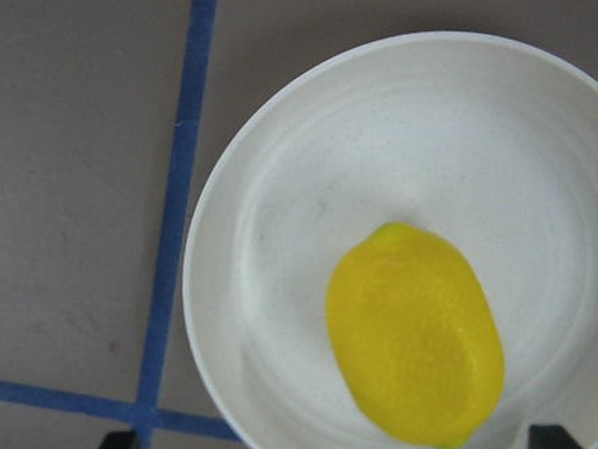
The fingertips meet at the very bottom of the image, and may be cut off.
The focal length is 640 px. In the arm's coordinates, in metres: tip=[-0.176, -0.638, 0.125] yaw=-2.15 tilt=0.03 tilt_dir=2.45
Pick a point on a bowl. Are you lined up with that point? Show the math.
Bowl: at (467, 137)
Going straight down, the gripper lands at: (312, 307)
Offset right in the picture ≈ 0.064 m
Offset up in the picture ≈ 0.073 m
Picture right, in the arm's axes = (cos(yaw), sin(yaw)) = (cos(-2.15), sin(-2.15)) = (-0.547, -0.837)
Picture up, in the arm's axes = (-sin(yaw), cos(yaw)) = (0.837, -0.547)
Move = offset right × picture right + offset up × picture up = 0.064 × (-0.547, -0.837) + 0.073 × (0.837, -0.547) = (0.026, -0.093) m
Target = tip + move = (-0.176, -0.638) + (0.026, -0.093) = (-0.150, -0.731) m
Length of the move = √(0.026² + (-0.093)²) = 0.097 m
Lined up (within 0.02 m)? 0.097 ≥ 0.02, so no
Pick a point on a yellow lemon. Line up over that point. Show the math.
Yellow lemon: at (409, 322)
Going straight down, the gripper lands at: (312, 307)
Offset right in the picture ≈ 0.032 m
Offset up in the picture ≈ 0.011 m, ignoring height (the point only appears below the landing spot because of the viewpoint)
Picture right, in the arm's axes = (cos(yaw), sin(yaw)) = (cos(-2.15), sin(-2.15)) = (-0.547, -0.837)
Picture up, in the arm's axes = (-sin(yaw), cos(yaw)) = (0.837, -0.547)
Move = offset right × picture right + offset up × picture up = 0.032 × (-0.547, -0.837) + 0.011 × (0.837, -0.547) = (-0.008, -0.033) m
Target = tip + move = (-0.176, -0.638) + (-0.008, -0.033) = (-0.184, -0.671) m
Length of the move = √((-0.008)² + (-0.033)²) = 0.034 m
Lined up to begin with (within 0.02 m)? 0.034 ≥ 0.02, so no
